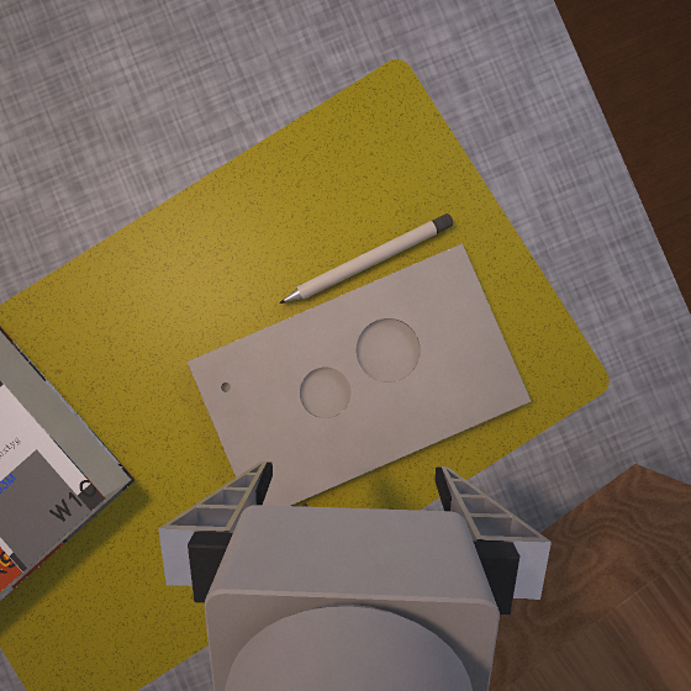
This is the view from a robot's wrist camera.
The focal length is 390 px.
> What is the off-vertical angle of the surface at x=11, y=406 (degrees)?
89
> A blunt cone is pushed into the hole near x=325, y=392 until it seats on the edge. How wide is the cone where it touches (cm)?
3.4
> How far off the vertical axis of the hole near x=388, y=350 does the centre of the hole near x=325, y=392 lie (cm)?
5.0
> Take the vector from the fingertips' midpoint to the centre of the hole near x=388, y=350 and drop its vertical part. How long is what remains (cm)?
5.6
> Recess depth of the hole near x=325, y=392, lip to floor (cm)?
0.4
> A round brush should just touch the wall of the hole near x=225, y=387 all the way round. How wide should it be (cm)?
0.6
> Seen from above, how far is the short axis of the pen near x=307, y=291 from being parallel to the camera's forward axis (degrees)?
26
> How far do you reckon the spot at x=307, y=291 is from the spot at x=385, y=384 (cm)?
7.9
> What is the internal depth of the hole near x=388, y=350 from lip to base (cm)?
0.4
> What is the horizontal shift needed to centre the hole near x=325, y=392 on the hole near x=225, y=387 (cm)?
6.5
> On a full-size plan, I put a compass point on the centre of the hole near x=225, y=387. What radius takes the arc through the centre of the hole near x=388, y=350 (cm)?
10.9
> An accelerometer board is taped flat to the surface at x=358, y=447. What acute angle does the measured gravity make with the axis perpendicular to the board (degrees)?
0
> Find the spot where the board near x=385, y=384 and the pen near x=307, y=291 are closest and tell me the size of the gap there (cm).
0.8
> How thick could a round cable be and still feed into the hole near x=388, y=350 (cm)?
4.2
